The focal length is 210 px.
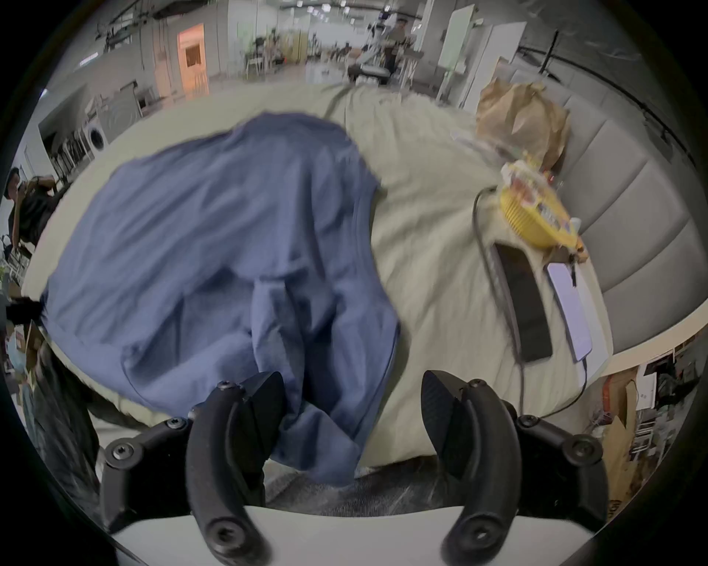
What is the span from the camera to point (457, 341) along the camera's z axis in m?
0.174

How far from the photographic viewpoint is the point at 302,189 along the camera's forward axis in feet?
0.746

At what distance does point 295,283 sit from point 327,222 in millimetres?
82

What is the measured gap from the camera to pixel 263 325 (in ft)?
0.549

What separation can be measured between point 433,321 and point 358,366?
80 millimetres

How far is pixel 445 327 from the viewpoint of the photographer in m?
0.179

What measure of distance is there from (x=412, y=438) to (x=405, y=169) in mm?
344

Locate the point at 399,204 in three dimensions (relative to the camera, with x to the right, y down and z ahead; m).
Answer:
(0.057, -0.100, 0.249)

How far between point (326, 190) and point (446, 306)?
0.615 ft

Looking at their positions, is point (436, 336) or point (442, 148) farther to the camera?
point (442, 148)

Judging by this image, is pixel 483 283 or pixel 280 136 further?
pixel 280 136

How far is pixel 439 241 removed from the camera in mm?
228

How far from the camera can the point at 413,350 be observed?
0.165m

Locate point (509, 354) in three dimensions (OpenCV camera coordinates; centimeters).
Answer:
(16.2, 7.4, 17.3)

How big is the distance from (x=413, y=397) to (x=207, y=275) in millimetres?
210

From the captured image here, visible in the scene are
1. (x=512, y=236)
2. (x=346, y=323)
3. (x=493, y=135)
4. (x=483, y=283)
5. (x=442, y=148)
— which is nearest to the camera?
(x=346, y=323)

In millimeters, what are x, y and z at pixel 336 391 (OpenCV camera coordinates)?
(-17, 104, 185)

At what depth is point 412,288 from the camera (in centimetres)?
19.4

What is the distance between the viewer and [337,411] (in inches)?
6.79

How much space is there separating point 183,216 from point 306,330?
0.218 meters

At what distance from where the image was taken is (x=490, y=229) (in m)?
0.258

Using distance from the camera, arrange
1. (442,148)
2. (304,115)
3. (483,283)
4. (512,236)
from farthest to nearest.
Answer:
(442,148) → (304,115) → (512,236) → (483,283)

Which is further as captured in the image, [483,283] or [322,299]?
[483,283]
